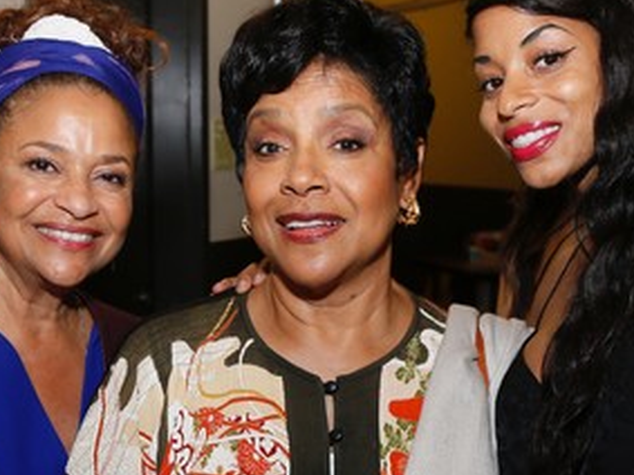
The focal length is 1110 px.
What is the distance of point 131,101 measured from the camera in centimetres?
174

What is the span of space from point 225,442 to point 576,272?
0.63 m

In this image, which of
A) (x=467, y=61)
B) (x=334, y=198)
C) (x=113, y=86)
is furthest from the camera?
(x=467, y=61)

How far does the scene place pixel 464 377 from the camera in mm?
1452

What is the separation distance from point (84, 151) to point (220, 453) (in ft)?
1.71

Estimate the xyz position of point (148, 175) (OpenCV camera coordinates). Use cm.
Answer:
(-62, -23, 418)

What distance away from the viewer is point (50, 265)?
164 centimetres

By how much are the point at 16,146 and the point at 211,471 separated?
583 millimetres

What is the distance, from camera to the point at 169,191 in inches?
165

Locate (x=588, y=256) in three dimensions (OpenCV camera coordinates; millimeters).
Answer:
(392, 27, 1592)

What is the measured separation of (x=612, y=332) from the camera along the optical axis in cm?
146

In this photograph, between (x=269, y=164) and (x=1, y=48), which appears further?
(x=1, y=48)

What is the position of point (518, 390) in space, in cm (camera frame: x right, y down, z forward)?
(28, 21, 153)

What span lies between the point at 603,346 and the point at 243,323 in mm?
489

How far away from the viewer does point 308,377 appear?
146 centimetres

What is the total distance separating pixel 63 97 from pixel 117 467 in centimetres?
57

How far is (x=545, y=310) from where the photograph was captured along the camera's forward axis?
1726 millimetres

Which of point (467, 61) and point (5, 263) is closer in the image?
point (5, 263)

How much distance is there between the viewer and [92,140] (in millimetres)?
1663

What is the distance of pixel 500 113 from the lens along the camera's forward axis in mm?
1528

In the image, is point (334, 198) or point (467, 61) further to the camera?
point (467, 61)

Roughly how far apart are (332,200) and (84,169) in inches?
17.5

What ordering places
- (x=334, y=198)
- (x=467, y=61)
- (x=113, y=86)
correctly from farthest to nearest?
1. (x=467, y=61)
2. (x=113, y=86)
3. (x=334, y=198)
